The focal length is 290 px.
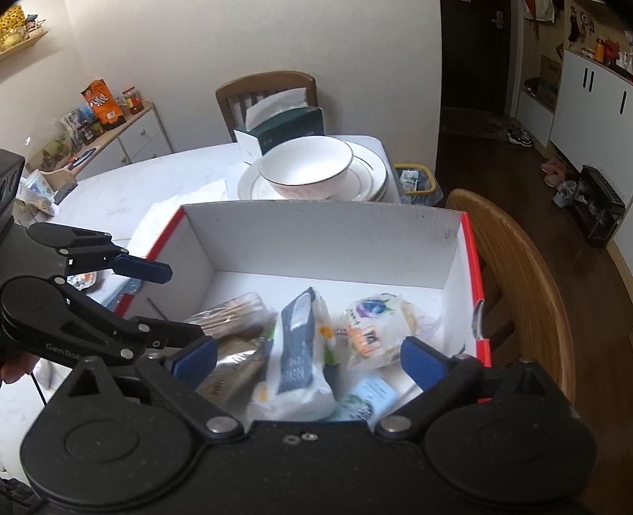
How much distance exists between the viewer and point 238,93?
3.466 ft

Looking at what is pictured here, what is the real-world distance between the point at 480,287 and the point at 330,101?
1169 millimetres

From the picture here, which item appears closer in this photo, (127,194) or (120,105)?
(127,194)

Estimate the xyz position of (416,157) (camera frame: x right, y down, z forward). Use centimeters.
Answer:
(49.8, -52.9, 124.8)

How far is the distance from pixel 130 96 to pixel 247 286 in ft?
4.334

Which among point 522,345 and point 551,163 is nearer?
point 522,345

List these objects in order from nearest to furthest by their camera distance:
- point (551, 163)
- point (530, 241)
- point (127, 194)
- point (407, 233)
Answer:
point (407, 233) → point (530, 241) → point (127, 194) → point (551, 163)

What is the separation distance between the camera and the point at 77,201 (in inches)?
25.29

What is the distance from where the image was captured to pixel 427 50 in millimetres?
840

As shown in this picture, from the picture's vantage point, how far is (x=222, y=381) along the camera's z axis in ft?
0.703

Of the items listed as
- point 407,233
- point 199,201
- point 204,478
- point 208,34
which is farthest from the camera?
point 208,34

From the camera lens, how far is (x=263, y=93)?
1076 mm

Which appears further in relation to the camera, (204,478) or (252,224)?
(252,224)

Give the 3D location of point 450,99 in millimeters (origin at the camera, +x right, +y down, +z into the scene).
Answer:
(1316, -1611, 2208)

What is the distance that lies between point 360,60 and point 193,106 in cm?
77.1

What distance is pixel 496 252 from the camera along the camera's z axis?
1.082 feet

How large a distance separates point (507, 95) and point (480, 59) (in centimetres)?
46.1

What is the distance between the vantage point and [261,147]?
46.4cm

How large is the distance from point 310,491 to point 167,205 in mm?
547

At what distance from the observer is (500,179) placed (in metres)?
1.605

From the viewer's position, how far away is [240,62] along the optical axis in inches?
38.42

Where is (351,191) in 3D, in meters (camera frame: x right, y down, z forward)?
(0.053, -0.101, 0.366)

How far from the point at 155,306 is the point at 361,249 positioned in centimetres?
20.8
